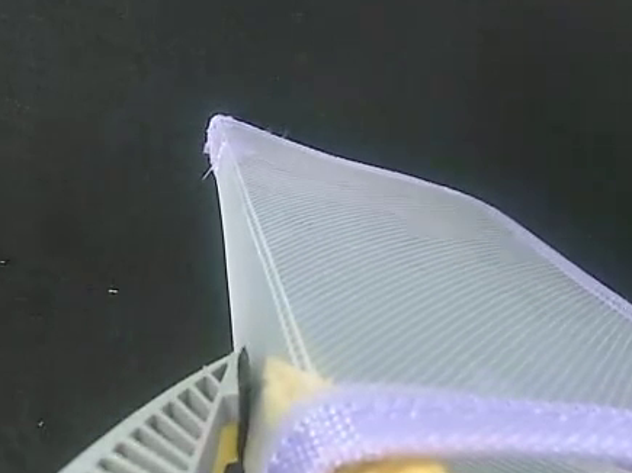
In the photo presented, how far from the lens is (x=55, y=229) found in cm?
27.7

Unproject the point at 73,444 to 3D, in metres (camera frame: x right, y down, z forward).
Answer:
(-0.100, 0.086, 0.271)

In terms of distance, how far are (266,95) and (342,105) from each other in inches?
1.34

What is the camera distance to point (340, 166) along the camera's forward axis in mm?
269

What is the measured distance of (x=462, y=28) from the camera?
1.009ft

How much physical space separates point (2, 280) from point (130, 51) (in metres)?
0.11

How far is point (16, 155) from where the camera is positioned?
0.911 feet

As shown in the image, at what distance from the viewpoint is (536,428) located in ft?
0.33

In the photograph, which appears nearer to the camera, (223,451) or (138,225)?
(223,451)

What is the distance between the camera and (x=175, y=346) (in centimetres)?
27.9

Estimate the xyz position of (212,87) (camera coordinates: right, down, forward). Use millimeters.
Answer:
(-45, -65, 291)

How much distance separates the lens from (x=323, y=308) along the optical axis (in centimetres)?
15.9

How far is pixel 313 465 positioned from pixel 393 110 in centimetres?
22.8

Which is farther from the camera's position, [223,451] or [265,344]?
[265,344]

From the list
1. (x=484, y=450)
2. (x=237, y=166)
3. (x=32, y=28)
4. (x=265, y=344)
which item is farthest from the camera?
(x=32, y=28)

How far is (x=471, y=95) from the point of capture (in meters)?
0.30

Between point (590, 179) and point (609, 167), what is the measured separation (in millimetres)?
11
